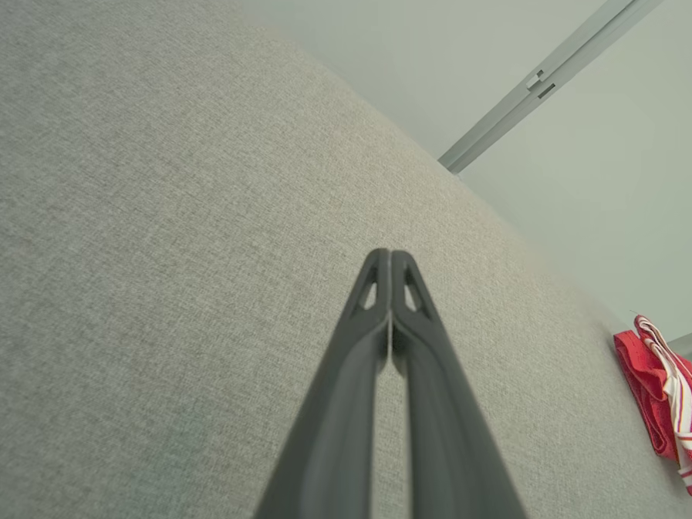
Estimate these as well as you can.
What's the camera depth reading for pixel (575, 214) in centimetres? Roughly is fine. 82 centimeters
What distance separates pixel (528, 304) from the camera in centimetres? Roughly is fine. 36 centimeters
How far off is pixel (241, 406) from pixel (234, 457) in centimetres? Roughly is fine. 2 centimeters
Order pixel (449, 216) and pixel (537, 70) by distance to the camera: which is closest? pixel (449, 216)
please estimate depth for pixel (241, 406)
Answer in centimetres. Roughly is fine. 17 centimeters
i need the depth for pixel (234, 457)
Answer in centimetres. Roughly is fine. 16 centimeters
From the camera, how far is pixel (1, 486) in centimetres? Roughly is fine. 12 centimeters
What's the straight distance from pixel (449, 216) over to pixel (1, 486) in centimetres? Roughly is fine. 34 centimeters
